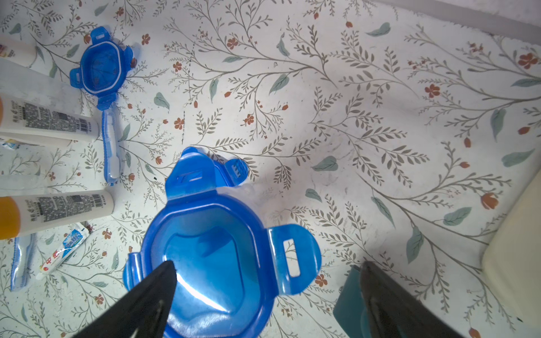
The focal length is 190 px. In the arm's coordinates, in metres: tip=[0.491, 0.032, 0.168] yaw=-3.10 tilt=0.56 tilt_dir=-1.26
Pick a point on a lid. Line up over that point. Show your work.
Lid: at (205, 233)
Going straight down, the gripper lands at: (271, 266)
Gap right in the picture ~ -0.039 m
Gap up in the picture ~ 0.015 m
Picture right, in the arm's axes = (cos(yaw), sin(yaw)) = (cos(-3.10), sin(-3.10)) = (-0.999, -0.042)
Picture up, in the arm's axes = (-sin(yaw), cos(yaw)) = (0.042, -0.999)
Move = gap right * picture right + gap up * picture up = -0.039 * (-0.999, -0.042) + 0.015 * (0.042, -0.999) = (0.040, -0.013) m
New position = tip + move = (0.491, 0.032) + (0.040, -0.013) = (0.531, 0.019) m
Distance to move = sqrt(0.040**2 + (-0.013)**2) = 0.042 m
Lined up before the move (within 0.02 m)? 0.042 >= 0.02, so no
